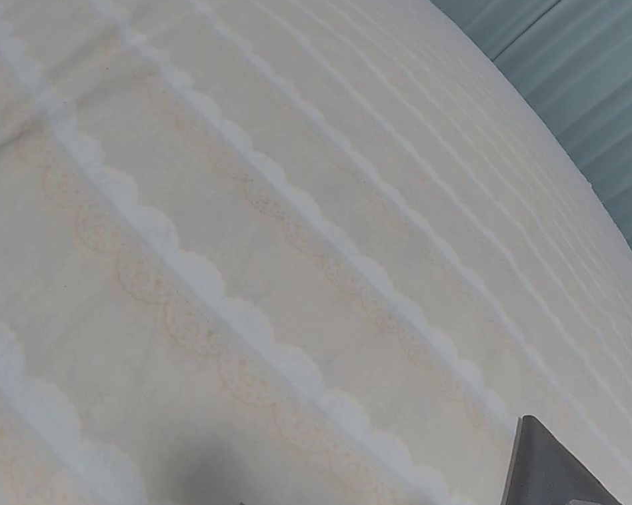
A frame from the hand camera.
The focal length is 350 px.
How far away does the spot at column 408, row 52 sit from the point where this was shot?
48.9 cm
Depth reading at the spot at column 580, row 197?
70.6 cm
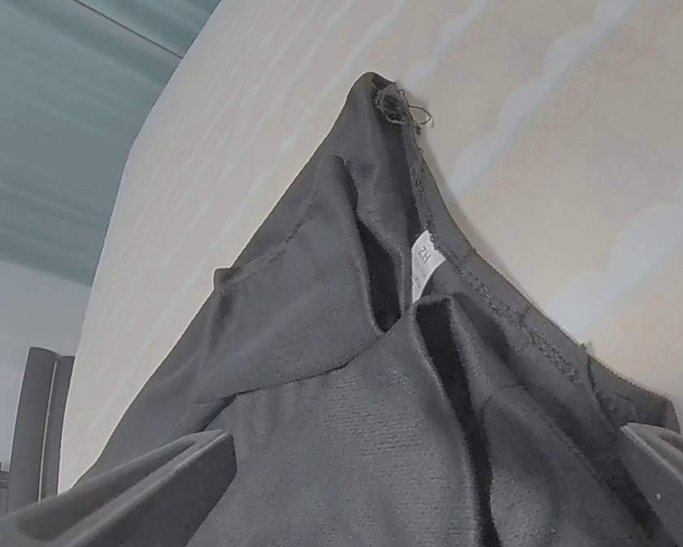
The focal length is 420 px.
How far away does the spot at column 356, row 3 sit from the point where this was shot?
29.2 cm
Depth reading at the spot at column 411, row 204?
16.7 cm
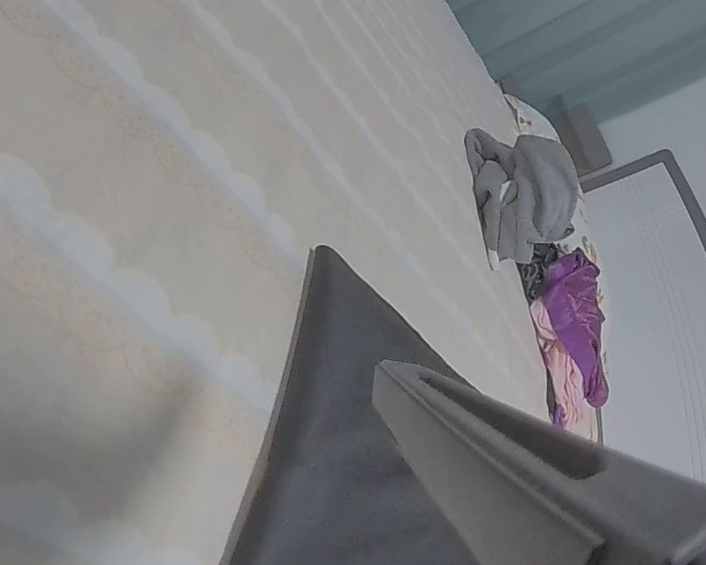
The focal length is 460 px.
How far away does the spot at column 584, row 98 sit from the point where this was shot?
177.3 cm
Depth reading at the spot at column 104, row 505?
12.5 cm
